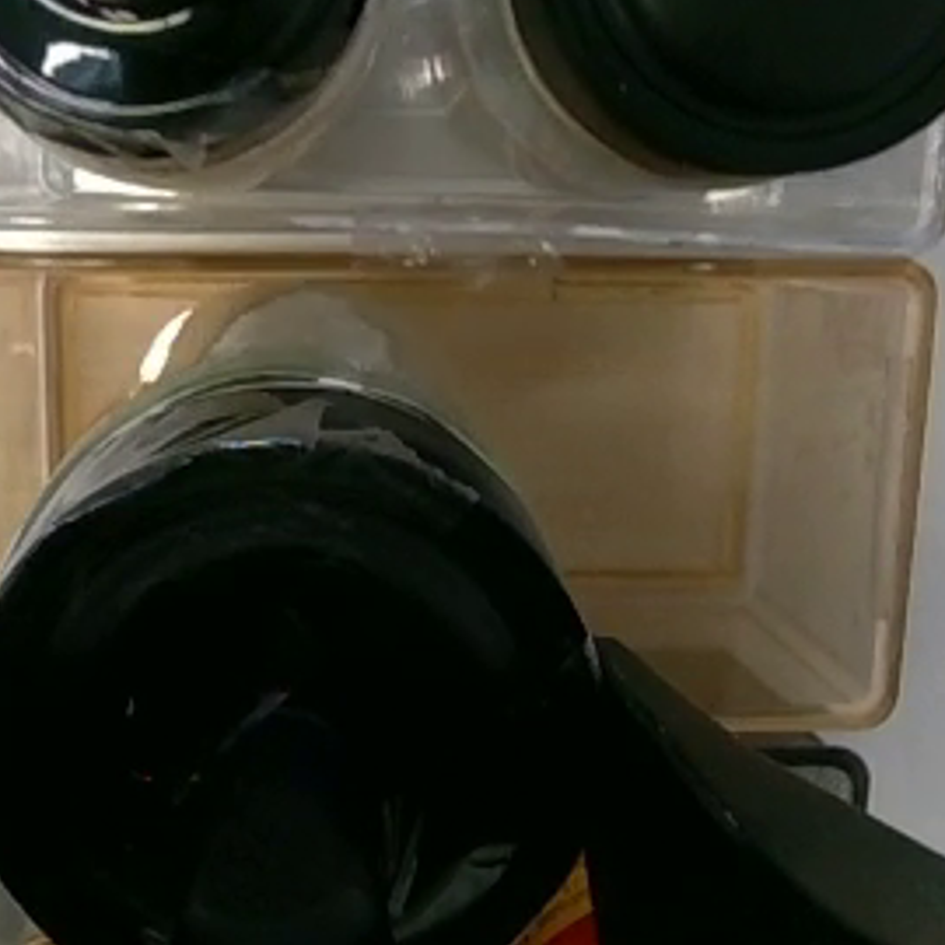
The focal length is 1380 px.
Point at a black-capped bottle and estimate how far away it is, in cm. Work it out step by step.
Position in the image: (271, 663)
Edges: (49, 940), (516, 512)
Span in pixels = √((516 - 49)² + (940 - 512)²) = 633 px
Actual span ≈ 5.9 cm
Distance = focal length · actual span / span in pixels = 1380 · 5.9 / 633 = 12.9 cm
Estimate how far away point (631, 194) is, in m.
0.23
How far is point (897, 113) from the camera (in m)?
0.16
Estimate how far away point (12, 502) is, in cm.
27.4
